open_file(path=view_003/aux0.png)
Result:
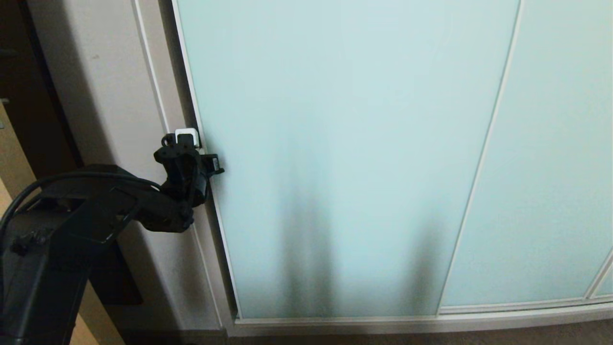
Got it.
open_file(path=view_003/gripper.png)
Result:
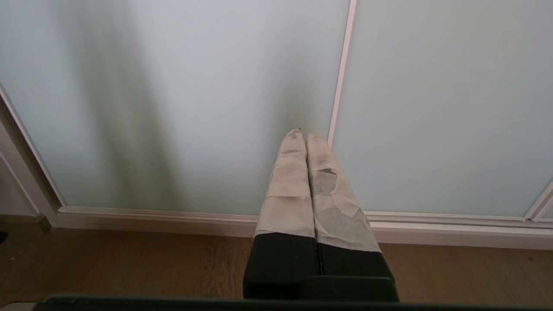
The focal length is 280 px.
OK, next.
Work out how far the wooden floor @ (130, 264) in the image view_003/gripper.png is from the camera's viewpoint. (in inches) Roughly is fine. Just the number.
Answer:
33
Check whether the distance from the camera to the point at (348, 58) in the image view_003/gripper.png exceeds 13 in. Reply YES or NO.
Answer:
YES
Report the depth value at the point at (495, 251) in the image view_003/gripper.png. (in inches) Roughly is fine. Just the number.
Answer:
35
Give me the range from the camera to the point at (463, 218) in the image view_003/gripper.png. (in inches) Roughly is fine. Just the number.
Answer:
34
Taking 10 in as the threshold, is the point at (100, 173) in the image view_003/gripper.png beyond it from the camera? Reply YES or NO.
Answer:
YES
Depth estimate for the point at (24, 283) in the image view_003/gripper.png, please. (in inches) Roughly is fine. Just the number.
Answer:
30
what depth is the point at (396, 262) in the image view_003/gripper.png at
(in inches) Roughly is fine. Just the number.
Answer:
34
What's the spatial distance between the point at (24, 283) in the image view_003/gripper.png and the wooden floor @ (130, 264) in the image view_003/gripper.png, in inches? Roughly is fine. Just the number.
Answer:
11
